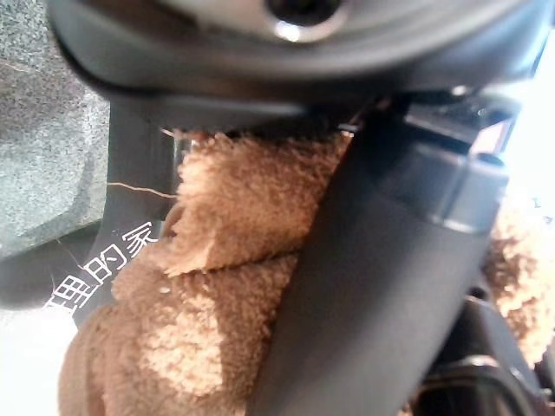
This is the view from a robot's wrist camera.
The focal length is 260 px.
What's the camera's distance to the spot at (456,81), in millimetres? 51
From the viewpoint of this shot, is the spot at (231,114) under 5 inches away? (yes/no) yes
